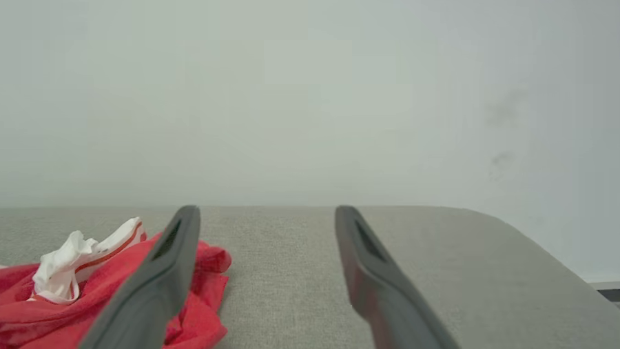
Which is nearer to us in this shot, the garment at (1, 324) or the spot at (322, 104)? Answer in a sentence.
I'd say the garment at (1, 324).

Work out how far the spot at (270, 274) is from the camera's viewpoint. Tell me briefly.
328 millimeters, roughly.

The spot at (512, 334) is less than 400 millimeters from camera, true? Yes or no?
yes

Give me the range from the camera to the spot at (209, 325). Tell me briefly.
Looks like 219 millimeters.

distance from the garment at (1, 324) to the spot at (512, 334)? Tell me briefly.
Looks like 370 millimeters.

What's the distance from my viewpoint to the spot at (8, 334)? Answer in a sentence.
It's 163 millimeters away.

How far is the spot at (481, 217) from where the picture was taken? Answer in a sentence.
It's about 509 millimeters away.

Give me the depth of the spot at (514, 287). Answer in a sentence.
I'd estimate 353 millimeters.

